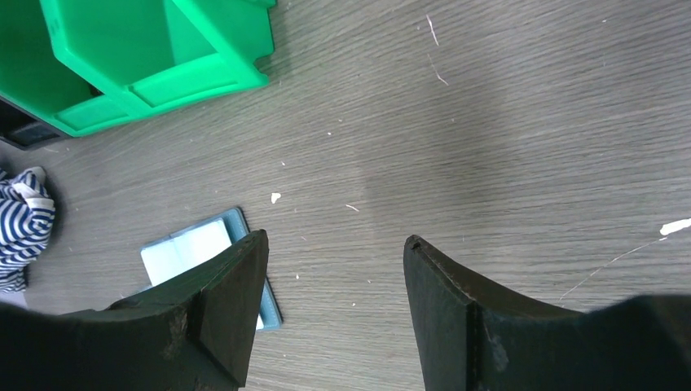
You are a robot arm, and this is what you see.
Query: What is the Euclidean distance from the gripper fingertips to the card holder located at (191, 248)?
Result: 209 millimetres
